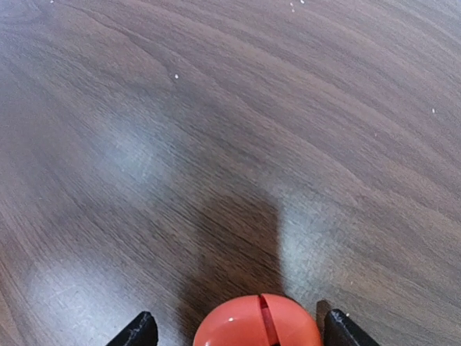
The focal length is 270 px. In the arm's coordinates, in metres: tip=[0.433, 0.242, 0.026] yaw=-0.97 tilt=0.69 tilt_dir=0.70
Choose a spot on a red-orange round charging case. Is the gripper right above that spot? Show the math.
Red-orange round charging case: at (257, 338)
Where the gripper would land: (240, 327)
Offset right in the picture ~ 0.007 m
Offset up in the picture ~ -0.002 m
Picture right, in the arm's axes = (cos(yaw), sin(yaw)) = (cos(-0.97), sin(-0.97)) = (0.565, -0.825)
Picture up, in the arm's axes = (-sin(yaw), cos(yaw)) = (0.825, 0.565)
Move = offset right * picture right + offset up * picture up = 0.007 * (0.565, -0.825) + (-0.002) * (0.825, 0.565) = (0.002, -0.007) m
Target = tip + move = (0.433, 0.242) + (0.002, -0.007) = (0.435, 0.235) m
Distance to move = sqrt(0.002**2 + (-0.007)**2) = 0.007 m
Lined up (within 0.02 m)? 0.007 < 0.02, so yes
